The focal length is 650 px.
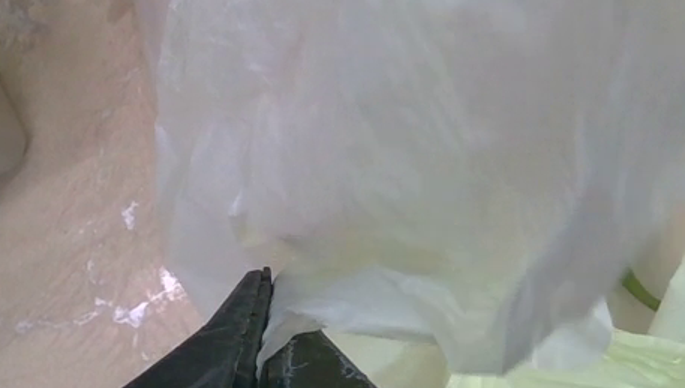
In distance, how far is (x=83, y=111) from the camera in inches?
12.23

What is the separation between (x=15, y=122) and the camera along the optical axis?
0.977ft

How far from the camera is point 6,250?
1.013 ft

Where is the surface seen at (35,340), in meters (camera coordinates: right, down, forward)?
(-0.151, 0.072, 0.309)

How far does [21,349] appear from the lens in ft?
1.012

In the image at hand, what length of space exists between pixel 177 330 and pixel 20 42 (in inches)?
6.41

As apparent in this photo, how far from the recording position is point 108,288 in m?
0.310

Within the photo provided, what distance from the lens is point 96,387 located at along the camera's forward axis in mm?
309

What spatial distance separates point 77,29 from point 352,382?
28.2 centimetres

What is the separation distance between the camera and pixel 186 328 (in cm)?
31.1

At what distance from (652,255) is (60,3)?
289 millimetres

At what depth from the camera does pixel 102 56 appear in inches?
12.25

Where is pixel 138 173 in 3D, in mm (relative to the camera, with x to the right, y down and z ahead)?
(-100, -10, 311)

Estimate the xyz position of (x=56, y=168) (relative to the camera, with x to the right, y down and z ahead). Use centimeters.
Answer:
(-14.2, -1.3, 31.0)

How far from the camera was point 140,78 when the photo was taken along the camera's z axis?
1.023 ft
